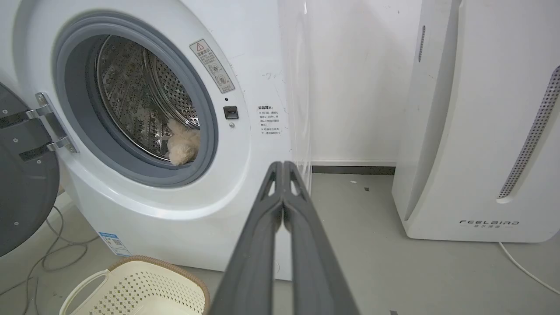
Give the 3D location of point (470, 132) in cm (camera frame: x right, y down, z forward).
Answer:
(39.1, -4.6, 42.8)

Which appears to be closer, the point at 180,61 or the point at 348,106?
the point at 180,61

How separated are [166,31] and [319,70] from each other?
0.56m

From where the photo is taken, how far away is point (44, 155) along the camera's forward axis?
434mm

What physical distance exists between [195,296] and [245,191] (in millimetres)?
294

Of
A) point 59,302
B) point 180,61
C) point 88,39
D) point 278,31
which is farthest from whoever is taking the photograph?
point 59,302

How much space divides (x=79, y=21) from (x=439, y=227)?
0.91 meters

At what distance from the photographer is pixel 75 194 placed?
0.54 m

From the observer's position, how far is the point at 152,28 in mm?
314

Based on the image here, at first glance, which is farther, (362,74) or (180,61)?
(362,74)

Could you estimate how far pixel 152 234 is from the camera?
1.860 ft

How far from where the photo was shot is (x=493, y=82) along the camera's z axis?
0.38 m

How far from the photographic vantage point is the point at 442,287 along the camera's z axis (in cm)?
51.9

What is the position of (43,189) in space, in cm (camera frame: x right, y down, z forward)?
(-51.6, 7.4, 44.7)

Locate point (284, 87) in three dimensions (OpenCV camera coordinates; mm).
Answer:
(8, -96, 302)

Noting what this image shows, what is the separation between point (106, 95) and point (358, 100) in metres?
0.76

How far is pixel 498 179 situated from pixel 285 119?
1.702ft

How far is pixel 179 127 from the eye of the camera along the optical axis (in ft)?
1.98

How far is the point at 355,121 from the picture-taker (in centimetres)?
83.2

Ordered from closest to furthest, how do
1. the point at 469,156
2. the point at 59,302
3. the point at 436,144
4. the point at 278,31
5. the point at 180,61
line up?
the point at 278,31
the point at 180,61
the point at 469,156
the point at 436,144
the point at 59,302

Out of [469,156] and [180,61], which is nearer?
[180,61]

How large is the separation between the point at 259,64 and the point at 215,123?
14.2 centimetres

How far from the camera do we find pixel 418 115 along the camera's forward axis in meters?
0.54
